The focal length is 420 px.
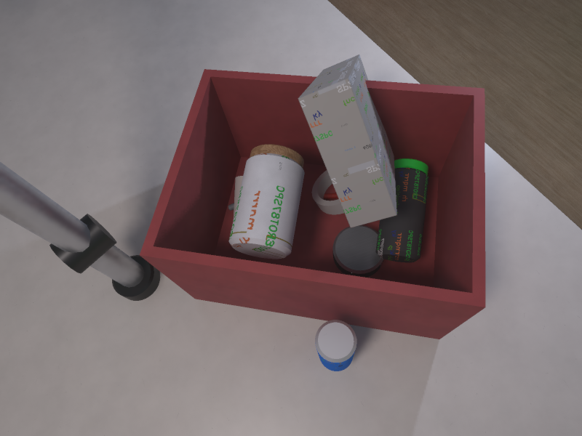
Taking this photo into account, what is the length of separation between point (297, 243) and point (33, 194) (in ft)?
1.344

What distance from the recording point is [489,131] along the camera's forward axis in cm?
176.8

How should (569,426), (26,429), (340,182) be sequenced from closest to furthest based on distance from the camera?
(340,182) < (569,426) < (26,429)

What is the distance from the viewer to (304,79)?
0.599 metres

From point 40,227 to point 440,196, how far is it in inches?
23.20

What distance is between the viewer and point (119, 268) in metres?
0.626

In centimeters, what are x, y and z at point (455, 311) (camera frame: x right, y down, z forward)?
(18.9, 10.7, 47.7)

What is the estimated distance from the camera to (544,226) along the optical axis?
0.699m

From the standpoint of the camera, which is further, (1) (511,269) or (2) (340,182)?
(1) (511,269)

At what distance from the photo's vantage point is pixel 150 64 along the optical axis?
950mm

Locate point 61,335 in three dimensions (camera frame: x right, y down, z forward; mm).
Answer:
(-388, 198, 703)

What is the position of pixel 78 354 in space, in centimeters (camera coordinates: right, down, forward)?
(-35.1, 22.6, 68.6)

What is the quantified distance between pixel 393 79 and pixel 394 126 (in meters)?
0.265

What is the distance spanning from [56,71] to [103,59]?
0.372 feet

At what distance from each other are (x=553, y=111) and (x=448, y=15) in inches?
28.02

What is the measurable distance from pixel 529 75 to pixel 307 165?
1.591 metres

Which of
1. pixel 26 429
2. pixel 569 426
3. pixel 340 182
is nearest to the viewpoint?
pixel 340 182

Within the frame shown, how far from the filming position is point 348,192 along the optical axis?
492mm

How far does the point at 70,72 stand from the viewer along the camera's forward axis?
0.966 metres

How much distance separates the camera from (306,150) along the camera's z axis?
0.753 m

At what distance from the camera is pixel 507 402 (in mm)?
596

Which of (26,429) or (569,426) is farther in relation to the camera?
(26,429)

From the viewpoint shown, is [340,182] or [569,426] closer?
[340,182]
